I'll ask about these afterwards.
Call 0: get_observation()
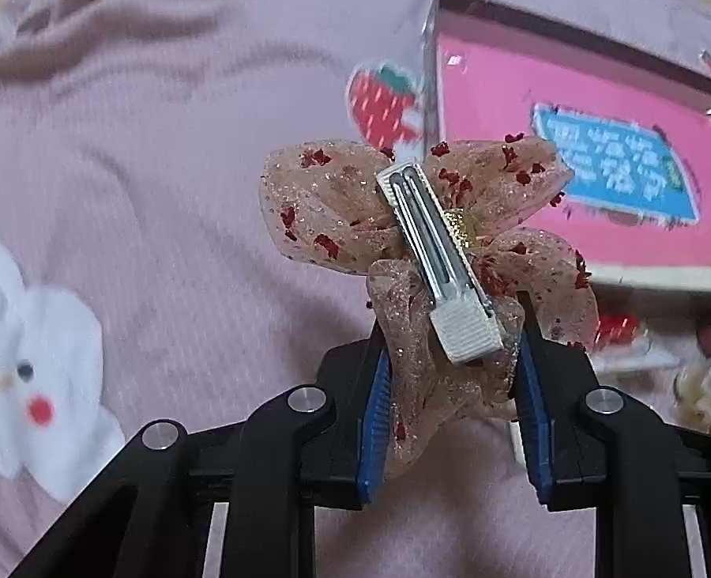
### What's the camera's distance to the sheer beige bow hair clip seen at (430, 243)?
approx. 4.0 inches

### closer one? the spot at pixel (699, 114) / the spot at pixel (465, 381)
the spot at pixel (465, 381)

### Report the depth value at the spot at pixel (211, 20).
approx. 10.8 inches

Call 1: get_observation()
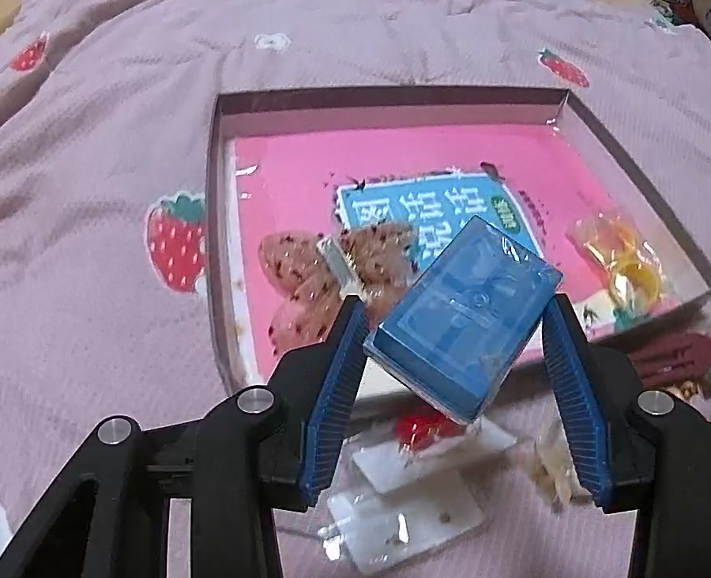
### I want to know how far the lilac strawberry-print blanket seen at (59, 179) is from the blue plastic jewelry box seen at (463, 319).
approx. 12.0 inches

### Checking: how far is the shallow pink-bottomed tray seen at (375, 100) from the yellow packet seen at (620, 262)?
approx. 8.5 inches

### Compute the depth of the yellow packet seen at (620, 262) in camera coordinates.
approx. 11.5 inches

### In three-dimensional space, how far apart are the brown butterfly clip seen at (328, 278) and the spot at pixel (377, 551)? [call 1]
approx. 5.4 inches

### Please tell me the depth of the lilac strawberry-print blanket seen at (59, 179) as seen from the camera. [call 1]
approx. 11.4 inches

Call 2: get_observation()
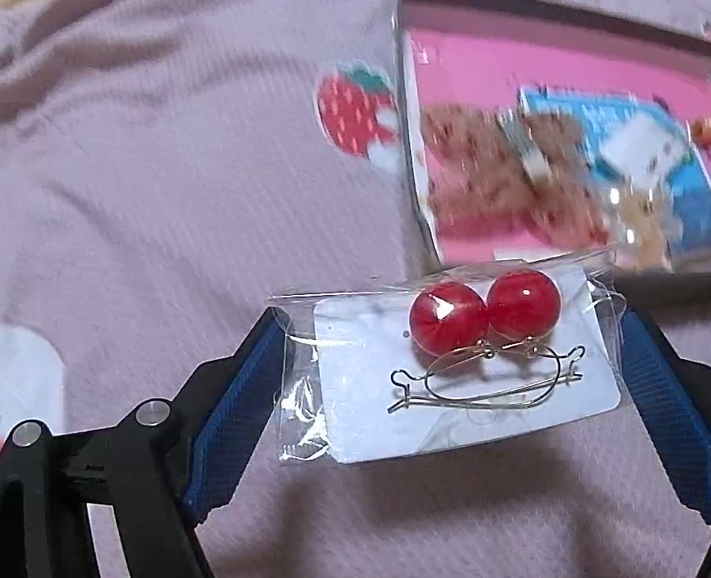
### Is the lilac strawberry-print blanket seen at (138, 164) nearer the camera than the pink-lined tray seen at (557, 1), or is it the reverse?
the lilac strawberry-print blanket

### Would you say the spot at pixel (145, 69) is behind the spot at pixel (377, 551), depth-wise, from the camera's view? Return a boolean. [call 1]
true

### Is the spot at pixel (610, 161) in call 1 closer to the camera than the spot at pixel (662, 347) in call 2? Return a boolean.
false

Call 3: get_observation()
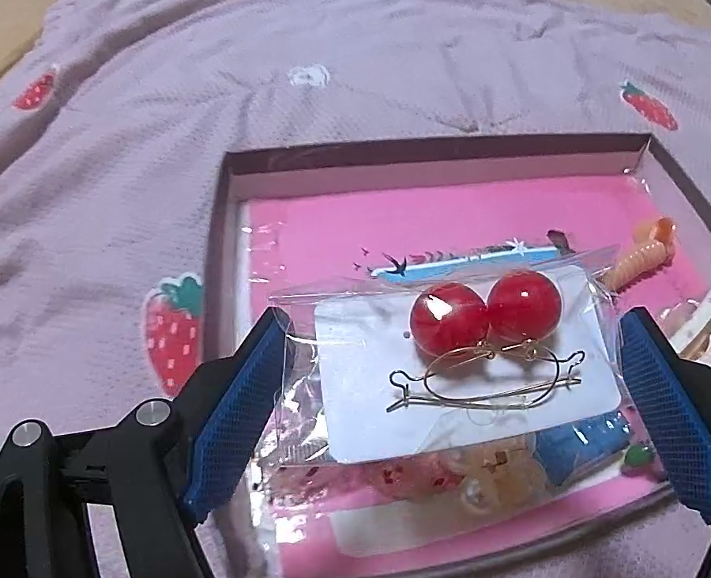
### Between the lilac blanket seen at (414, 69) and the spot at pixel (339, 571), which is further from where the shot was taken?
the lilac blanket seen at (414, 69)

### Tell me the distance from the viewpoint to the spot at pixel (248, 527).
approx. 7.4 inches

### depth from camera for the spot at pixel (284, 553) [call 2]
approx. 5.9 inches

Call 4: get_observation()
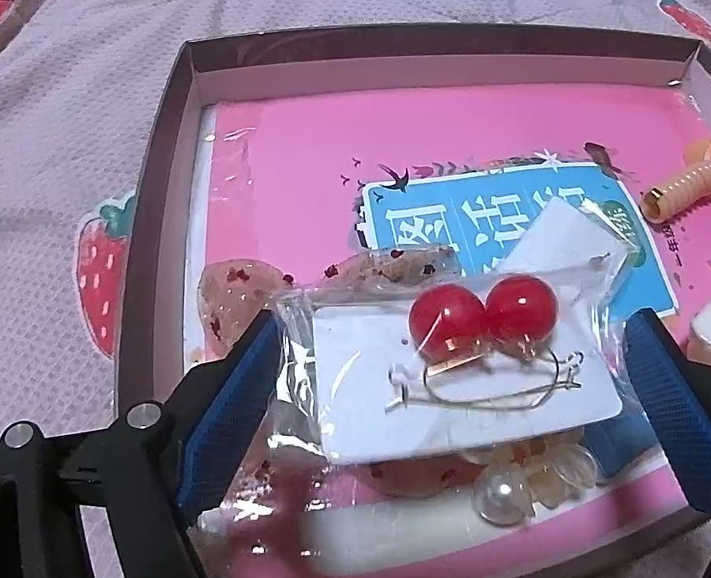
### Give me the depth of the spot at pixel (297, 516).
approx. 5.7 inches

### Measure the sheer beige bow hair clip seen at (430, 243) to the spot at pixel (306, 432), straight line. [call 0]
approx. 1.8 inches

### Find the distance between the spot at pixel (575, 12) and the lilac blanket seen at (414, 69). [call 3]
approx. 10.9 inches

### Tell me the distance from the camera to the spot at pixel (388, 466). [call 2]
approx. 6.5 inches

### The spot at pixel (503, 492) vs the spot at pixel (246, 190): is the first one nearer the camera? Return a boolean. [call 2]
true

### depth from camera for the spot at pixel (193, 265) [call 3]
approx. 10.4 inches

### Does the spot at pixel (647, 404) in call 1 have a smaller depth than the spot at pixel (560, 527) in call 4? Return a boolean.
true

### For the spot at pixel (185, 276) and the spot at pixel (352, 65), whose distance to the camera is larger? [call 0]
the spot at pixel (352, 65)

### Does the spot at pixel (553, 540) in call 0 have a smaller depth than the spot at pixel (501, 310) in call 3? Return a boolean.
false

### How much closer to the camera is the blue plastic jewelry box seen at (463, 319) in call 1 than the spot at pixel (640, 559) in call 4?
0.9 inches

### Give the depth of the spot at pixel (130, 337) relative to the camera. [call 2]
approx. 7.2 inches

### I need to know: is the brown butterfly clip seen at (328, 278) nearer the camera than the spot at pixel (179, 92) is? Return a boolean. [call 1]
true

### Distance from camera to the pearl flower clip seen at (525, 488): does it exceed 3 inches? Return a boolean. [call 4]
true

